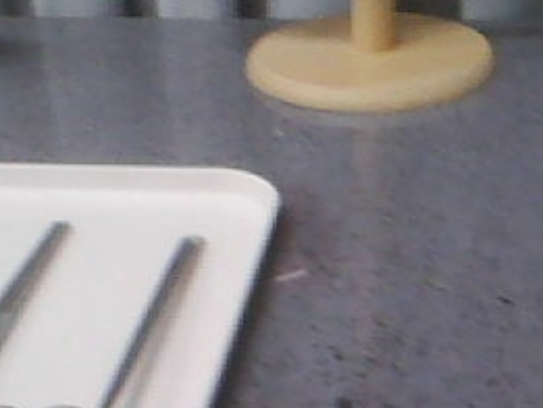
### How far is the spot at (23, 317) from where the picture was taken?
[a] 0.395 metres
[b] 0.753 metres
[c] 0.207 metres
[a]

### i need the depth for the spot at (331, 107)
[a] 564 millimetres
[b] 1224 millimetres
[a]

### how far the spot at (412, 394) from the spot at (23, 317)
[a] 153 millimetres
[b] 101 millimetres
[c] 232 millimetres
[a]

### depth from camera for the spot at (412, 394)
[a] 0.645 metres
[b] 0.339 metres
[b]

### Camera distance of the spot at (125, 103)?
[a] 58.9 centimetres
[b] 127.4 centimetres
[a]

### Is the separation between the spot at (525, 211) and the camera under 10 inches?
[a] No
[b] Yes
[a]

